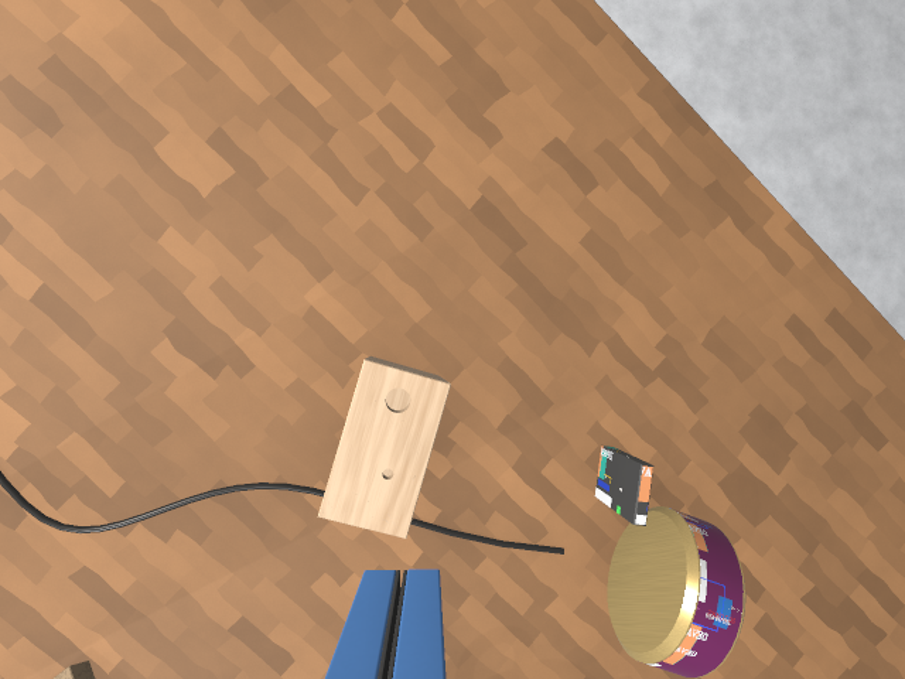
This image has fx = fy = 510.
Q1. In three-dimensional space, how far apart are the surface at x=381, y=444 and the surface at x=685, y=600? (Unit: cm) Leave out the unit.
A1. 17.3

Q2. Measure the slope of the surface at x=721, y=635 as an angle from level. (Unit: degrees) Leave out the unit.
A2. 5

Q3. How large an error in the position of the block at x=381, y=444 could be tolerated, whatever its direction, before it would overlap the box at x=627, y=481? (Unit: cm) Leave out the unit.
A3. 11.7

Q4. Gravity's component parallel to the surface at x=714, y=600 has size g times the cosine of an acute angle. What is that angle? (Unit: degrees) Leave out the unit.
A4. 74

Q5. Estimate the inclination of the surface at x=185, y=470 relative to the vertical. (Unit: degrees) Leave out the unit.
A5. 90

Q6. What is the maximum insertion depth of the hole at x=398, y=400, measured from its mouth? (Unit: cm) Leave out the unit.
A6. 1.0

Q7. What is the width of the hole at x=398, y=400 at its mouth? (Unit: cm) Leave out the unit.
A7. 1.2

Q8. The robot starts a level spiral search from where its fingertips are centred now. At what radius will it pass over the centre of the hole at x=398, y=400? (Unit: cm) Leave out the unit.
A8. 2.1

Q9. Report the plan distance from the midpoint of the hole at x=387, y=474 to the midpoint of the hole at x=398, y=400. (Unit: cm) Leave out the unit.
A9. 3.6

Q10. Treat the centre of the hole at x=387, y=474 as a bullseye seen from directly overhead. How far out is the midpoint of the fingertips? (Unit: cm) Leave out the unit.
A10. 1.6

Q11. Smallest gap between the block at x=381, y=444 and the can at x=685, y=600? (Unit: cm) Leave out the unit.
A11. 14.3

